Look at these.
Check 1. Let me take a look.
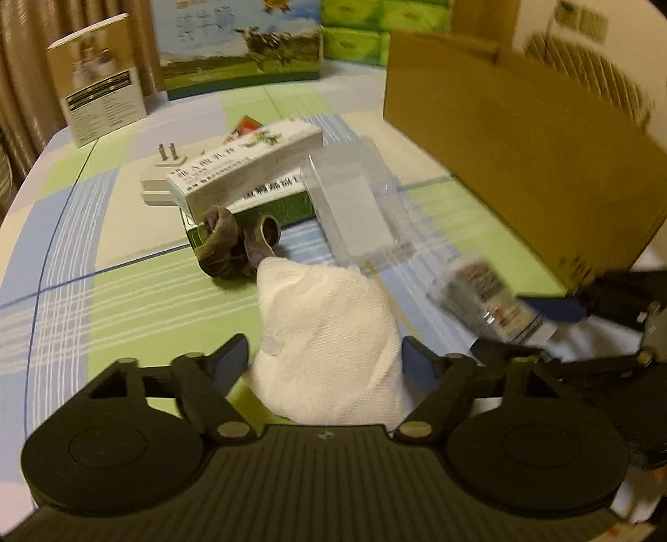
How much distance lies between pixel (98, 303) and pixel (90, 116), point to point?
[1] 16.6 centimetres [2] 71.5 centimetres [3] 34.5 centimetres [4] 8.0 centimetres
[3]
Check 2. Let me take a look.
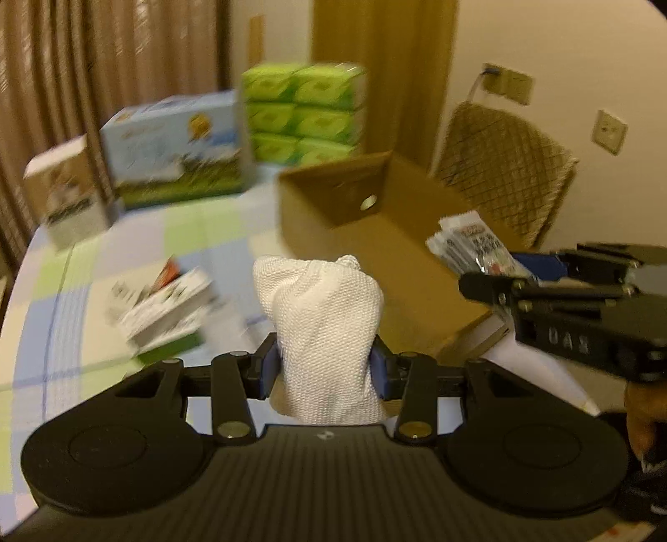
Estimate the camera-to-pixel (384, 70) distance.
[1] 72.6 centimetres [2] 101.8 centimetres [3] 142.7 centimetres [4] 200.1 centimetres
[1]
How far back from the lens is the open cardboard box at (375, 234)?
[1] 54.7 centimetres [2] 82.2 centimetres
[1]
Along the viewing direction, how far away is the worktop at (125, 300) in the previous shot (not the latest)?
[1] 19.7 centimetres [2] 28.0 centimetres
[1]
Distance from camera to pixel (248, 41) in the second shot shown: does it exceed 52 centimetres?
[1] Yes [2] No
[1]
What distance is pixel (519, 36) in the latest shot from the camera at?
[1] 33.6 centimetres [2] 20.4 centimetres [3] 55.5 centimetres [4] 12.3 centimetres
[3]
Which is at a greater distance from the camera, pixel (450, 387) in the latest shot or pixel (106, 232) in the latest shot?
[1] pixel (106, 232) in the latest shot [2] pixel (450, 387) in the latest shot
[1]
